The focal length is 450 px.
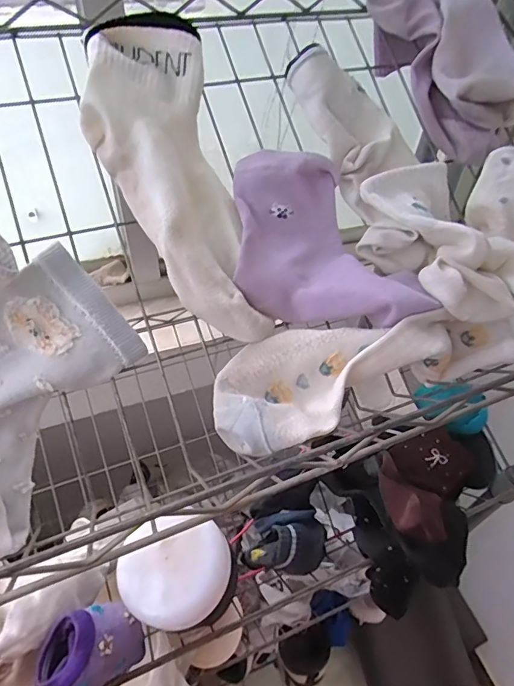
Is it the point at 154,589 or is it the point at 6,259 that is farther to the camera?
the point at 154,589

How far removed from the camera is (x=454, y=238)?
313mm

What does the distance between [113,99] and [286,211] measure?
0.442ft

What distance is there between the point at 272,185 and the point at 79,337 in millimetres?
170

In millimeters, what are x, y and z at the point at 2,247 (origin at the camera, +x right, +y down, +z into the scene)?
(-149, -56, 265)

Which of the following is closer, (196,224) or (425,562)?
(196,224)

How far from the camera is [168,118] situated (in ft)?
1.001

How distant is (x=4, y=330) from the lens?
0.267 meters

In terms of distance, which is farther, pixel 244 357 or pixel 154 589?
pixel 154 589

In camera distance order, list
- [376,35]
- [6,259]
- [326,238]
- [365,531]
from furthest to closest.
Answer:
[365,531] → [376,35] → [326,238] → [6,259]

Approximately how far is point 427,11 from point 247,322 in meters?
0.310

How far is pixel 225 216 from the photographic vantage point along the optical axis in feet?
1.051

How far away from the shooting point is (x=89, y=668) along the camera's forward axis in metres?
0.376

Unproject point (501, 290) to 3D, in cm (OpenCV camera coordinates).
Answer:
(16.8, -3.6, 31.1)

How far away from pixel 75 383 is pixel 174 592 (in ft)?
0.851

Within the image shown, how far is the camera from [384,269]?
1.145ft

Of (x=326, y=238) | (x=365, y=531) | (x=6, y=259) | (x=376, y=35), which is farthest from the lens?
(x=365, y=531)

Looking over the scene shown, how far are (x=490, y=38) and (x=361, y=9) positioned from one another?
0.367 ft

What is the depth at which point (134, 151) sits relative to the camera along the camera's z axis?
0.300m

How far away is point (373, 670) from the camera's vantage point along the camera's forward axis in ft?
3.720

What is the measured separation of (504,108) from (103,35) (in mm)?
324

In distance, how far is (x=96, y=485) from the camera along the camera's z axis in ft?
1.778

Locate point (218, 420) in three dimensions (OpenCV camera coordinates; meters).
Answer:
(-0.024, 0.049, 0.285)
